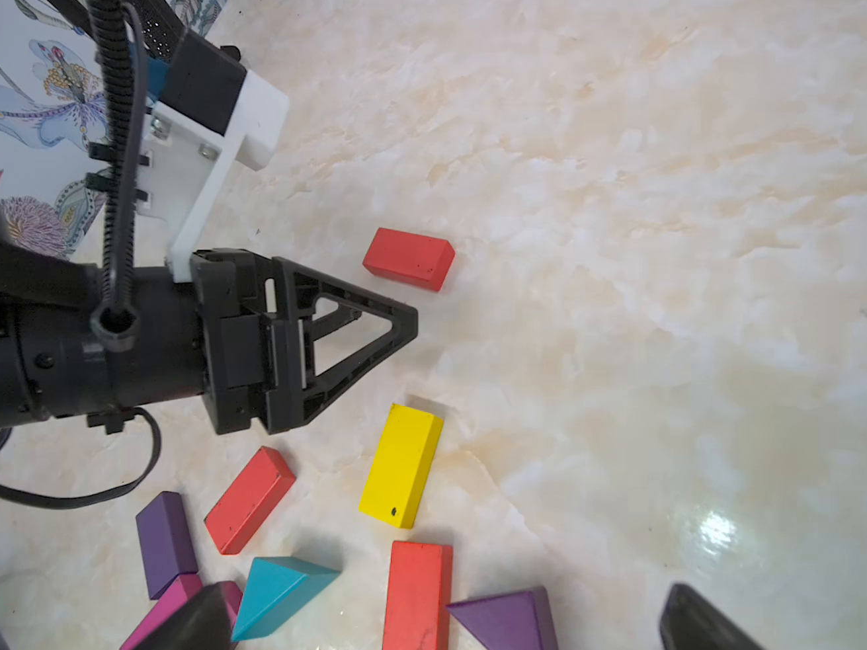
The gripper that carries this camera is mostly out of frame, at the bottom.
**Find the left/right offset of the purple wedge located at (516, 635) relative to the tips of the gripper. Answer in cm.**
2.9 centimeters right, more or less.

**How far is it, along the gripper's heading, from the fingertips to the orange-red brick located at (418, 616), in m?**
0.080 meters.

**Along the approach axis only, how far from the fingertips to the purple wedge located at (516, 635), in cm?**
Approximately 5.5 centimeters.

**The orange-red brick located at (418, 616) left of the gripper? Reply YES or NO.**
YES

